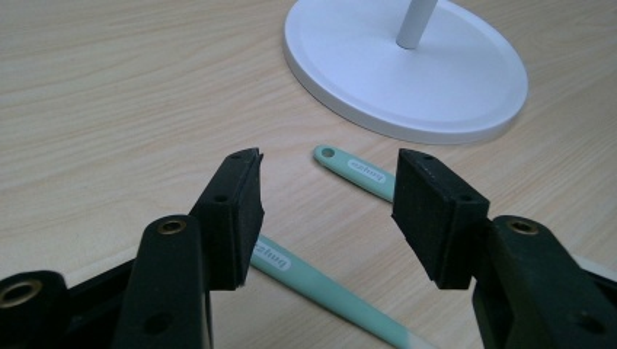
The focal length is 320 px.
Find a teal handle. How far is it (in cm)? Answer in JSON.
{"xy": [354, 169], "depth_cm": 18.9}
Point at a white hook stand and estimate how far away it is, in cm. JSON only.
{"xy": [434, 90], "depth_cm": 23.9}
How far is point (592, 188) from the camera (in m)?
0.218
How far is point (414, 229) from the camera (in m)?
0.098
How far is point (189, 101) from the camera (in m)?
0.214
